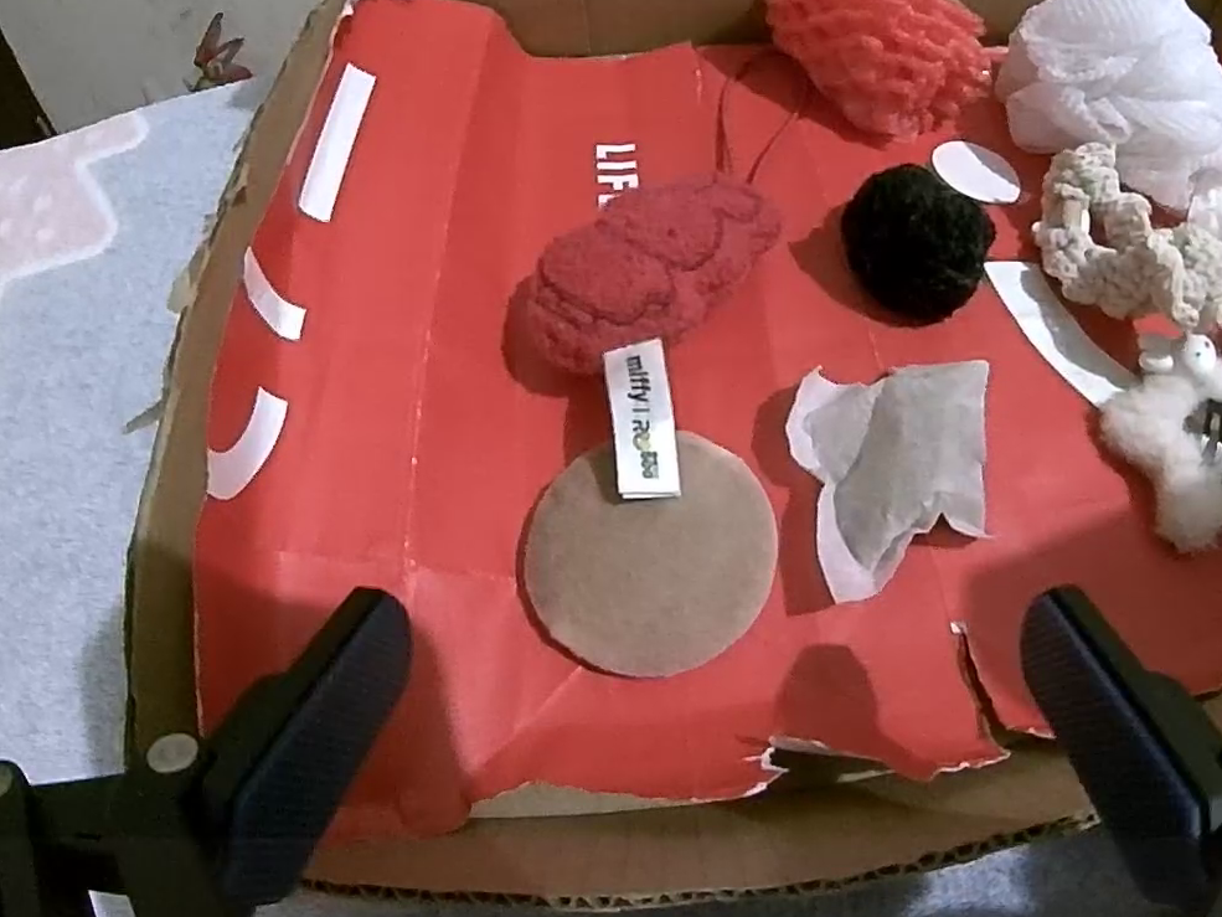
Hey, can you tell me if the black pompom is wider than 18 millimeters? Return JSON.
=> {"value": true}
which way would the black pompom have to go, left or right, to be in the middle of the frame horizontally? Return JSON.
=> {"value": "left"}
